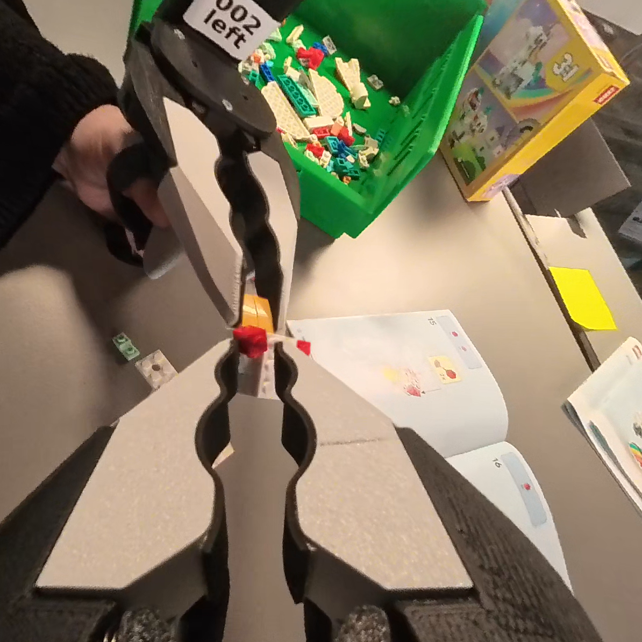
| the open instruction booklet at (412, 370) z distance from camera (cm) | 34.4 |
| depth gap the yellow note at (579, 297) vs the yellow box at (524, 63) (cm) | 7.8 |
| nearer to lens (the surface at (346, 436) / the surface at (571, 527)) | surface at (346, 436) |
| the surface at (137, 66) vs the surface at (580, 456) closest | surface at (137, 66) |
| the surface at (27, 572) z-depth (cm) | 5.5 |
| distance from the surface at (331, 361) to the open instruction booklet at (412, 370) (cm) | 7.1 |
| camera range to the surface at (308, 199) (cm) | 34.9 |
| the surface at (331, 361) depth estimate (cm) | 31.0 |
